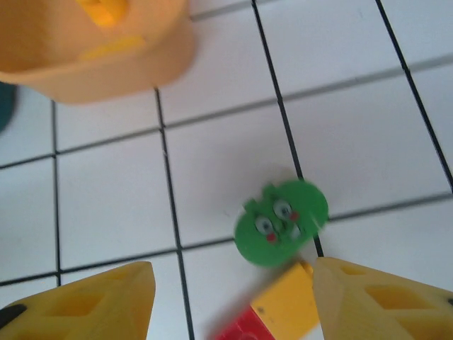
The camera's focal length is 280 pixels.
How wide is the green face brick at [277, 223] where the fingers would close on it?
approximately 1.4 in
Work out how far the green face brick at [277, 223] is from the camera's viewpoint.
approximately 6.8 in
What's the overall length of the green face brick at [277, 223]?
approximately 2.4 in
